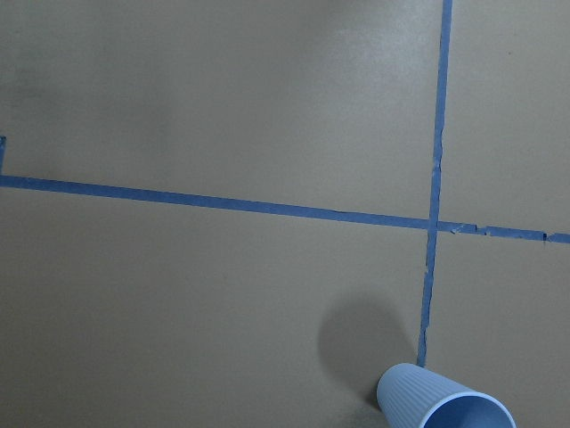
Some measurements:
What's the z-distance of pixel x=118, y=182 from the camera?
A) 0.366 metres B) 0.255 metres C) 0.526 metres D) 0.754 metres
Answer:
A)
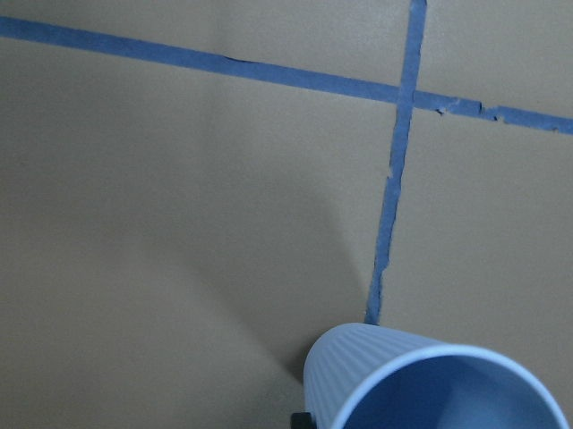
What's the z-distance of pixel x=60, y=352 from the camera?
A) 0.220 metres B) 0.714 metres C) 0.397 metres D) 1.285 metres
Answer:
A)
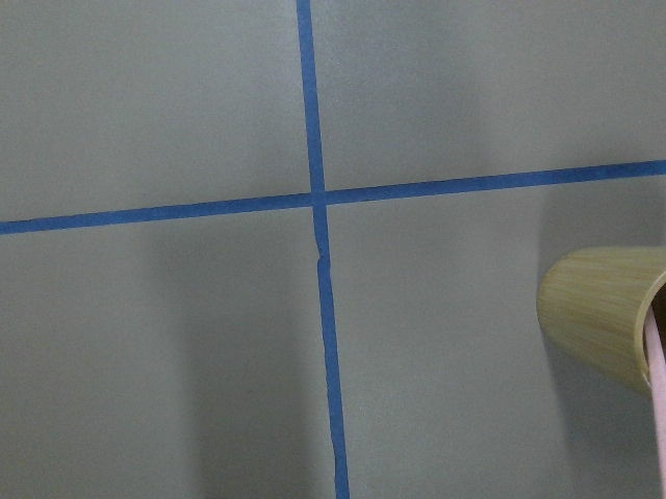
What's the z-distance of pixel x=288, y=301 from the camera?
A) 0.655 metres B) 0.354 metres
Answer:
B)
